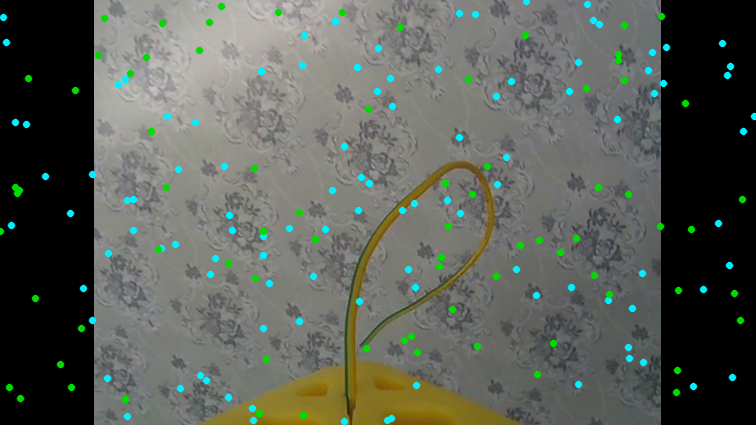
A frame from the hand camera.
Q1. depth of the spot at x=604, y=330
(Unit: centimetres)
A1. 36.3

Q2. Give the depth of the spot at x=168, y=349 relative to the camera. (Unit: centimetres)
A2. 38.4

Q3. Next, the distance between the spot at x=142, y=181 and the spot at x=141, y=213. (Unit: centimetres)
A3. 2.7

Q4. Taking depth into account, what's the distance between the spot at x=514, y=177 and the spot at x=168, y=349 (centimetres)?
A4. 31.4

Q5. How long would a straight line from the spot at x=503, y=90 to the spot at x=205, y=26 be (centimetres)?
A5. 21.1

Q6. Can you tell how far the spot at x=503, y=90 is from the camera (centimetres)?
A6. 32.0

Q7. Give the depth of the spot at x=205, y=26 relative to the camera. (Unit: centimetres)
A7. 31.6

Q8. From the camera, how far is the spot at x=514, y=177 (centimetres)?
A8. 33.5

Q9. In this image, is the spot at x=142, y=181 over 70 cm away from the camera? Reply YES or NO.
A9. NO

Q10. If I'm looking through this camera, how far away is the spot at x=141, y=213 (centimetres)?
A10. 35.4

